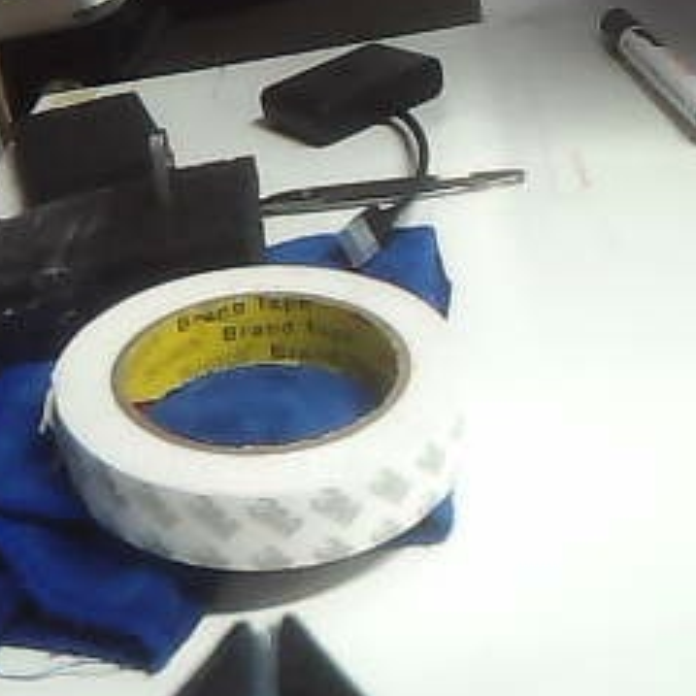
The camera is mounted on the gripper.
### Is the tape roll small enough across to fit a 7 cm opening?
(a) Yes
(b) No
b

